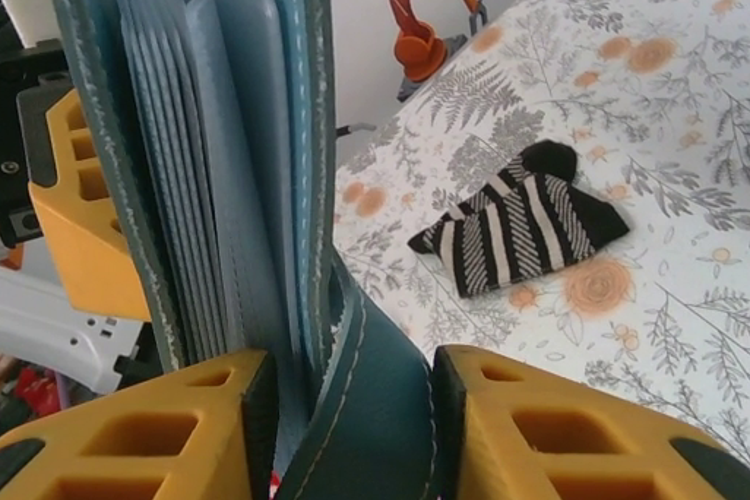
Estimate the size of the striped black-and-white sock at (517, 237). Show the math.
Real size ≈ 12.5 cm
Opposite edges: (451, 274), (594, 197)
Size in the image = √((594 − 451)² + (274 − 197)²) = 162 px
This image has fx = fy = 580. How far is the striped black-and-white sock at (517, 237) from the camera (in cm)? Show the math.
Distance = focal length × real size / size in the image = 580 × 12.5 / 162 = 44.8 cm
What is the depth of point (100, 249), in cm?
12.2
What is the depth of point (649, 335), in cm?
35.3
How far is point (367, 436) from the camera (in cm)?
8.0
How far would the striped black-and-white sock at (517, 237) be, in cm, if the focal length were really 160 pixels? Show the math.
Distance = focal length × real size / size in the image = 160 × 12.5 / 162 = 12.3 cm
